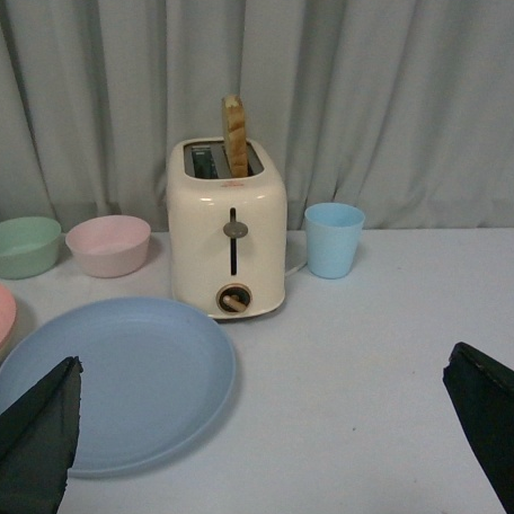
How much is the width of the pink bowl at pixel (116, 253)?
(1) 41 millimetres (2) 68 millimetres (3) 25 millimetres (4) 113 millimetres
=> 4
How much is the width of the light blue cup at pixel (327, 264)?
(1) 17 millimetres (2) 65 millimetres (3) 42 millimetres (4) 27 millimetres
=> 2
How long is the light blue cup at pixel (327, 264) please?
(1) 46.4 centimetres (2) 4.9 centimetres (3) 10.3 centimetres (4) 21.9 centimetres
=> 3
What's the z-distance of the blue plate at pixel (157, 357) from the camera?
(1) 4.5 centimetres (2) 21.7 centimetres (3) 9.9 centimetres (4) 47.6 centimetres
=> 4
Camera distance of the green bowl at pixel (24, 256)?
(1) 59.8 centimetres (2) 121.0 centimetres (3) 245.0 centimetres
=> 1
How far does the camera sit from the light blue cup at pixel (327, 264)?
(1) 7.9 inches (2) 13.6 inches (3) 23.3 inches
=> 3
